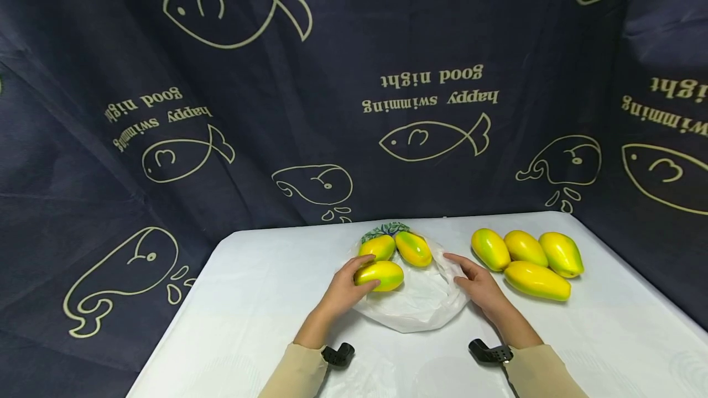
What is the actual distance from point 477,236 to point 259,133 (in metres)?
0.563

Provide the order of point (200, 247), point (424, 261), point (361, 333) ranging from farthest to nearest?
1. point (200, 247)
2. point (424, 261)
3. point (361, 333)

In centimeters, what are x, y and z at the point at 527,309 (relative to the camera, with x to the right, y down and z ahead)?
(33.8, 24.0, 50.3)

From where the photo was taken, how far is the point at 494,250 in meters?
0.576

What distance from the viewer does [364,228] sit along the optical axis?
760mm

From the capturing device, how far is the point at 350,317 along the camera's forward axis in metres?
0.519

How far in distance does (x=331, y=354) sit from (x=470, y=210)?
55.1 centimetres

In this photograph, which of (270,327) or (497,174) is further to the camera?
(497,174)

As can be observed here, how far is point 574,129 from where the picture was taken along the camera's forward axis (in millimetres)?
555

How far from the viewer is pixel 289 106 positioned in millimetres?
506

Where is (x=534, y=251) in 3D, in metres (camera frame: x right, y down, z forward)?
(0.391, 0.126, 0.559)

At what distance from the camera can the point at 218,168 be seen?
2.202 ft

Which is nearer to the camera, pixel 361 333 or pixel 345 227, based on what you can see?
pixel 361 333

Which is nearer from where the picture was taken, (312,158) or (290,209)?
(312,158)

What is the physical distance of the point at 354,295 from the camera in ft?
1.529

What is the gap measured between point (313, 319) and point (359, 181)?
1.193 ft

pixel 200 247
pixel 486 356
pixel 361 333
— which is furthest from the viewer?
pixel 200 247

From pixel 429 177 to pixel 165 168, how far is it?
2.071 ft

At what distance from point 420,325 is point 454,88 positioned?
492mm

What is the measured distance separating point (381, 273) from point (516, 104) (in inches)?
17.90

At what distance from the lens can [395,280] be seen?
1.813ft

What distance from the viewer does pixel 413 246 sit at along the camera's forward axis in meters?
0.602

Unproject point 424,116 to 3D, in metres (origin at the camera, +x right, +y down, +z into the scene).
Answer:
(0.141, -0.185, 0.515)
